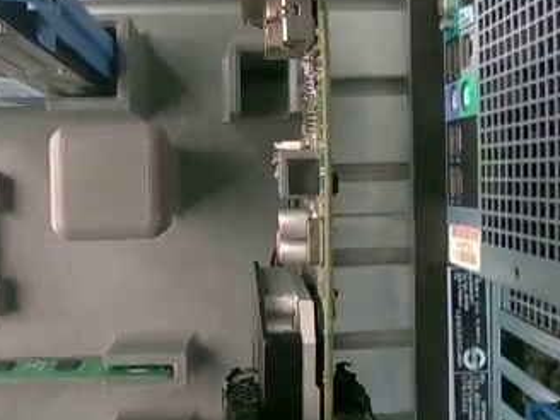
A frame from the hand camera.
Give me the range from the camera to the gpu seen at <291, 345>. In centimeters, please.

13.7

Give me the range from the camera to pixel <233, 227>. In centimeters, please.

31.2

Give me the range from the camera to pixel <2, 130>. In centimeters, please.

30.2

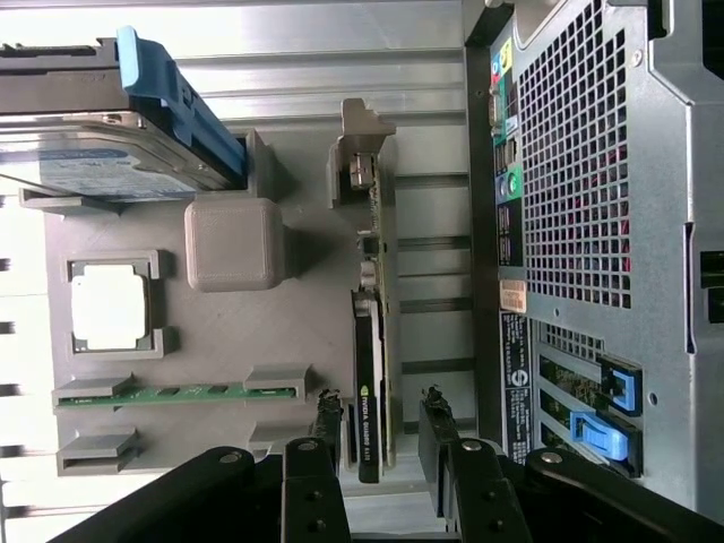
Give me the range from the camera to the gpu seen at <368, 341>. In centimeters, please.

20.4

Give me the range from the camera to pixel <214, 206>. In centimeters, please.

13.8

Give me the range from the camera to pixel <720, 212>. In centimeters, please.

11.7

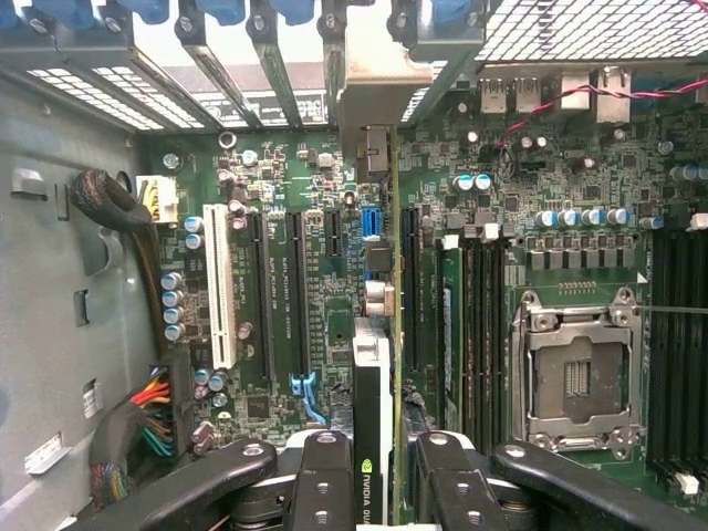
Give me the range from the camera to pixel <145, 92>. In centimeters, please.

16.2

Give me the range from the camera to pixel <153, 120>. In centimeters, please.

20.0

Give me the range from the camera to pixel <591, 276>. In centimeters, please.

24.4

